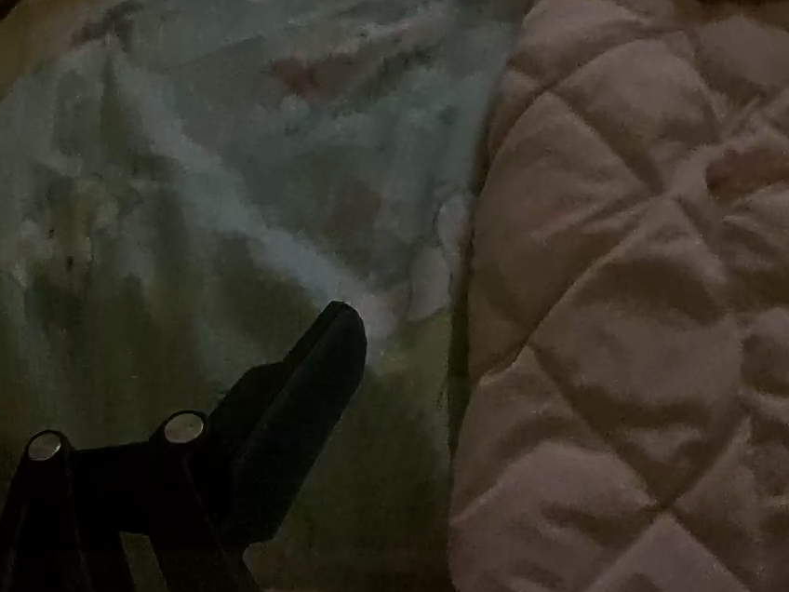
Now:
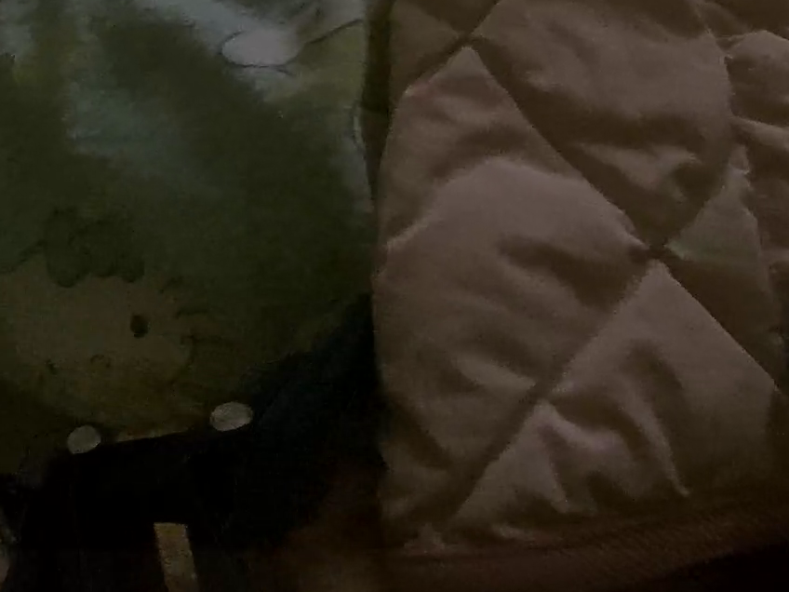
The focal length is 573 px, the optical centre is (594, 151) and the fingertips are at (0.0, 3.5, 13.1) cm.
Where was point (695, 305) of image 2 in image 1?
[693, 543]
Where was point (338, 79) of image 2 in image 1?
[428, 364]
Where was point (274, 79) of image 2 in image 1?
[377, 355]
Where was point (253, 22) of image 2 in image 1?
[353, 284]
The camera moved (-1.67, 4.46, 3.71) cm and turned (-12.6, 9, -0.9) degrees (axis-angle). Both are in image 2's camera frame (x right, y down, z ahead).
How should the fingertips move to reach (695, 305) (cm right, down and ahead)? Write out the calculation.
In image 1: (693, 543)
Lens distortion: too large to triangulate
Depth ≈ 10.3 cm
Right of the camera ≈ 1.9 cm
Down from the camera ≈ 2.9 cm
From the fingertips = (right, down, depth) − fingertips = (1.9, 2.9, 10.3) − (0.0, 3.5, 13.1) = (1.9, -0.6, -2.8) cm
Between the fingers? maybe
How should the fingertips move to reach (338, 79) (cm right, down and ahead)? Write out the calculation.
In image 1: (428, 364)
Lens distortion: too large to triangulate
Depth ≈ 14.3 cm
Right of the camera ≈ -6.9 cm
Down from the camera ≈ -1.9 cm
From the fingertips = (right, down, depth) − fingertips = (-6.9, -1.9, 14.3) − (0.0, 3.5, 13.1) = (-6.9, -5.4, 1.2) cm
Between the fingers? no
